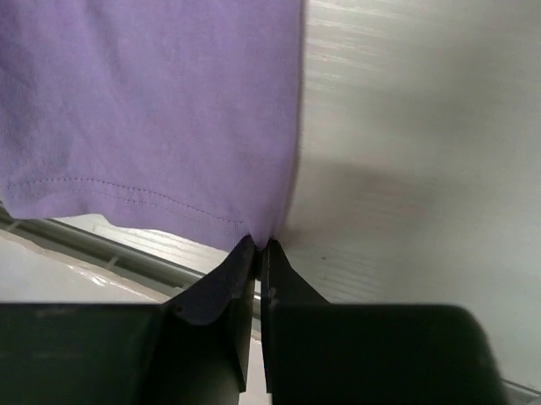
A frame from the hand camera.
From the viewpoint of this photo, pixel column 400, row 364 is 3.1cm away.
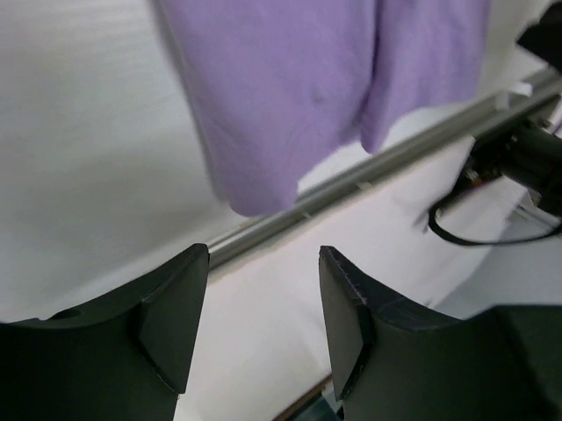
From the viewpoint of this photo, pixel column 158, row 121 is 14.2cm away.
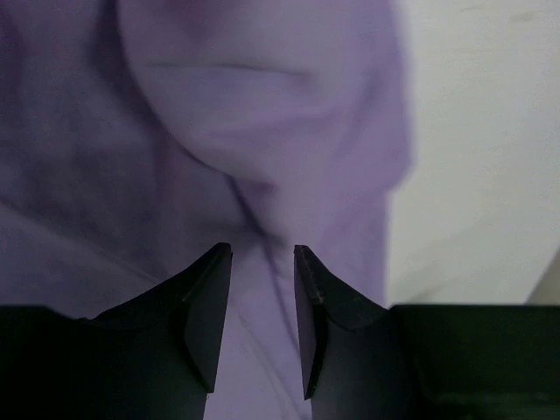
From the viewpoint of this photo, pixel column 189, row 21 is 11.7cm away.
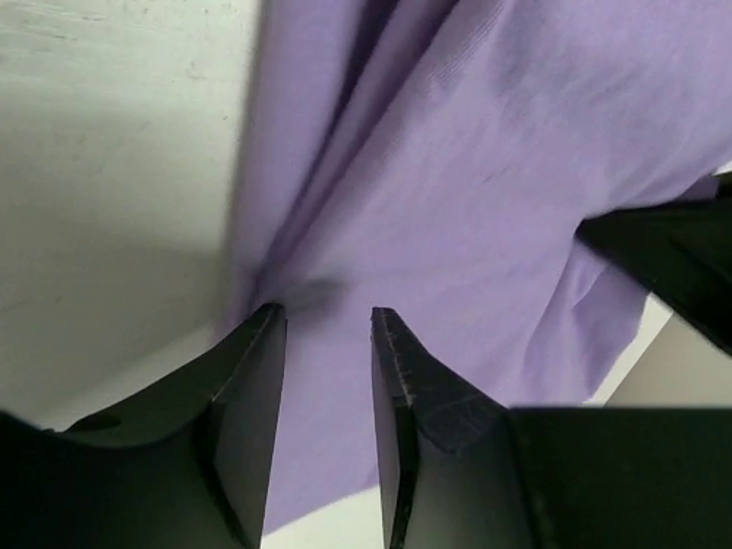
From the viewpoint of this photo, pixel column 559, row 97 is 16.7cm away.
